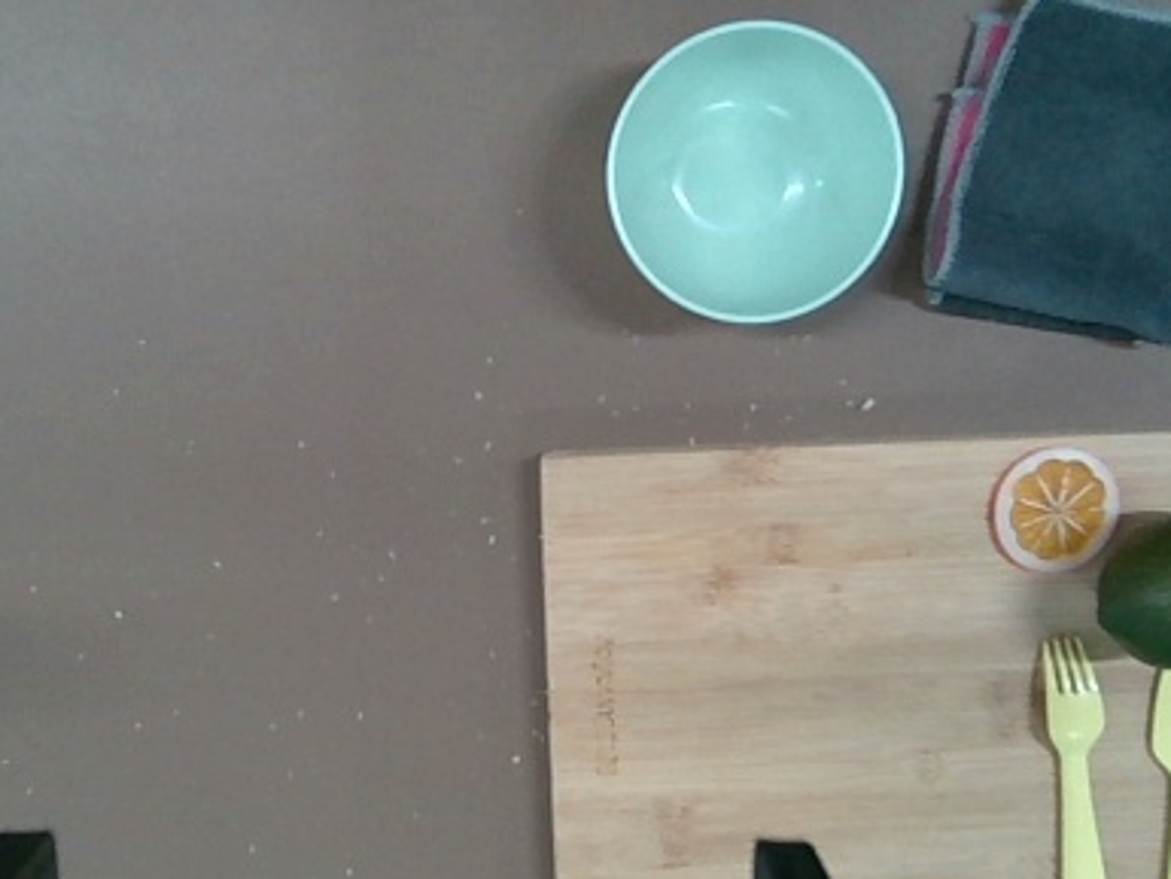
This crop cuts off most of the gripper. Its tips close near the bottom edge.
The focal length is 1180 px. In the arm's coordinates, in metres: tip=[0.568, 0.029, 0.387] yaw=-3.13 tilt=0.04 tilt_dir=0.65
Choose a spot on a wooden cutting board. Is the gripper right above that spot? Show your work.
Wooden cutting board: at (795, 634)
Going straight down, the gripper lands at: (487, 453)
Offset right in the image ≈ 0.141 m
Offset up in the image ≈ -0.085 m
Image right, in the arm's axes = (cos(yaw), sin(yaw)) = (cos(-3.13), sin(-3.13)) = (-1.000, -0.012)
Image up, in the arm's axes = (-sin(yaw), cos(yaw)) = (0.012, -1.000)
Move = offset right × image right + offset up × image up = 0.141 × (-1.000, -0.012) + (-0.085) × (0.012, -1.000) = (-0.142, 0.083) m
New position = tip + move = (0.568, 0.029) + (-0.142, 0.083) = (0.426, 0.112) m
Distance to move = √((-0.142)² + 0.083²) = 0.164 m
Lined up (within 0.02 m)? 0.164 ≥ 0.02, so no
